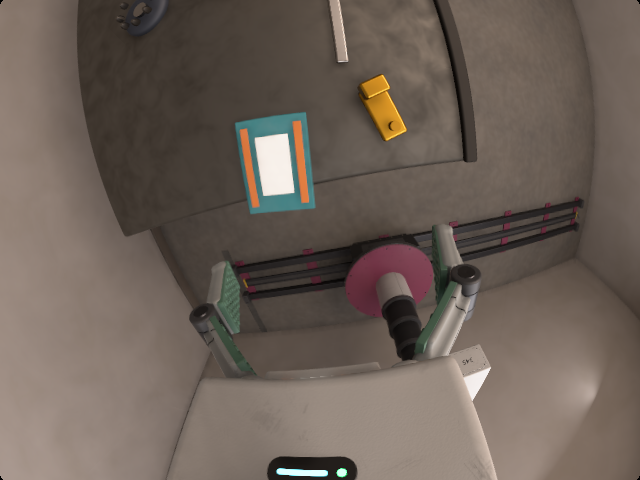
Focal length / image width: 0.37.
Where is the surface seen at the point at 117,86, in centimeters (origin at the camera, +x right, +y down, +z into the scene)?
(-45.5, -34.5, 32.0)

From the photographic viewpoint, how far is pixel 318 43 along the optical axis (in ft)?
1.027

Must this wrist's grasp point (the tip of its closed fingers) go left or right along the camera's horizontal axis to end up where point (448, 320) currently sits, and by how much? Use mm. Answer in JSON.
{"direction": "right", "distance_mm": 44}

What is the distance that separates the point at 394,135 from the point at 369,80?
0.108 meters

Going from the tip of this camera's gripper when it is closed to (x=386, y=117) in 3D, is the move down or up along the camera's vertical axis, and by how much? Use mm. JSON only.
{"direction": "up", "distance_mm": 220}

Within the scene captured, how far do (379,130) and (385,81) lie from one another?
8.9cm

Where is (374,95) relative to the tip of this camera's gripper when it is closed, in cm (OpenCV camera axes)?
(7.7, -23.5, 15.9)

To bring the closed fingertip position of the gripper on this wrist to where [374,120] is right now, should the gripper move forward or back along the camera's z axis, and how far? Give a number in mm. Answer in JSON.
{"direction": "forward", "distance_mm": 207}

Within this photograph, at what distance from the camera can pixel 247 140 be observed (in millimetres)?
386

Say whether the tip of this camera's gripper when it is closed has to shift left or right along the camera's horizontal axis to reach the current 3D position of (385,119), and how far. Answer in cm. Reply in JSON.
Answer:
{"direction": "right", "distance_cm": 10.5}

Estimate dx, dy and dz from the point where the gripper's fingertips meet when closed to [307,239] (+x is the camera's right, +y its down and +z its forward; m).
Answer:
(-0.078, -0.015, 1.206)

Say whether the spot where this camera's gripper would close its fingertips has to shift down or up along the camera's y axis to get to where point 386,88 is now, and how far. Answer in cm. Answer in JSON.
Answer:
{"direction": "up", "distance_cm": 24.6}

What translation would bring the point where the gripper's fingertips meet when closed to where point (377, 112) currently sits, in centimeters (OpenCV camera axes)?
(9.0, -22.7, 19.9)

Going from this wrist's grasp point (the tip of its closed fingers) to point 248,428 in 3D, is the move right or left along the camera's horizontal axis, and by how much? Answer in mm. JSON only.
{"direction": "left", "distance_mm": 24}

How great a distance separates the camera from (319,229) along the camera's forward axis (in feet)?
4.376

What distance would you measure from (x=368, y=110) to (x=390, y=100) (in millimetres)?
43

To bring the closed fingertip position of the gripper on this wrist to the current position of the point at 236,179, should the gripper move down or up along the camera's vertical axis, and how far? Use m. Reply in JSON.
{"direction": "up", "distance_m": 0.128}

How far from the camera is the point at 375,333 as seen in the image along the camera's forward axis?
1.514 m

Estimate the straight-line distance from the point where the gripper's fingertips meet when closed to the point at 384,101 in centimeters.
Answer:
32.6

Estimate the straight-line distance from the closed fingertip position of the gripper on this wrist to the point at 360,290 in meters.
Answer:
1.089
